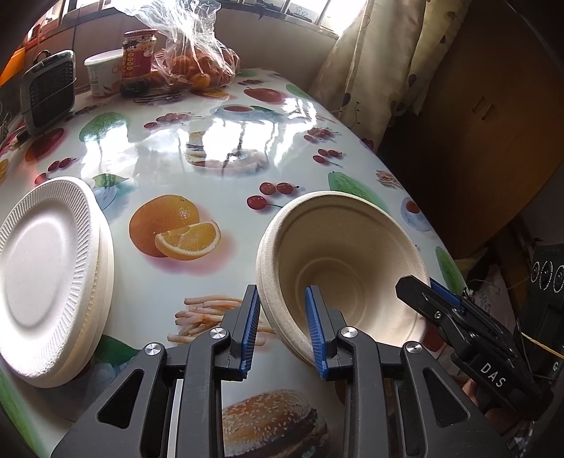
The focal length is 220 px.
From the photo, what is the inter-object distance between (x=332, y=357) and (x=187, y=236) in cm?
14.3

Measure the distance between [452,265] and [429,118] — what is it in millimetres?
813

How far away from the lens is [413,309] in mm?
131

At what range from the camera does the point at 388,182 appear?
0.32 m

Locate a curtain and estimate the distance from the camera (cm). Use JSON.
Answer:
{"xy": [371, 63], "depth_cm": 40.5}

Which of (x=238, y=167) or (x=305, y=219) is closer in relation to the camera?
(x=305, y=219)

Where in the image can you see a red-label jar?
[136,59]

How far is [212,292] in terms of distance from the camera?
15.0 cm

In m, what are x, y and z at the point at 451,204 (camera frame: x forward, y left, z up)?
(0.718, -0.739, 0.140)

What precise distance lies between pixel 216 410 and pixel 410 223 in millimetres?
322

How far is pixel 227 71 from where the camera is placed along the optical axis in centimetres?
34.3

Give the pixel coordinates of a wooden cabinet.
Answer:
(494,105)

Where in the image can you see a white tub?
(100,72)

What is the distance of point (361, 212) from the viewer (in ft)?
0.54

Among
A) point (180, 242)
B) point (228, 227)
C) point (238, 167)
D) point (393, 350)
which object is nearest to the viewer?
point (393, 350)

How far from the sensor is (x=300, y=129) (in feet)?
1.11

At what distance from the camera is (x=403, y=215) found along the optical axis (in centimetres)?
28.6

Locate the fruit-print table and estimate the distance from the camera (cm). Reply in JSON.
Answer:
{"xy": [196, 152], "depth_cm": 22.6}

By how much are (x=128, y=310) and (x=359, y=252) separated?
0.19 m

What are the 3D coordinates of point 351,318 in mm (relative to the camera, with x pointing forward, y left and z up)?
(160, -57, -66)

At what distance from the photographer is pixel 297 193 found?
0.24m

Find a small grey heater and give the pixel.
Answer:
[48,94]

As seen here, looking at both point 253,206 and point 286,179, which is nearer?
point 253,206
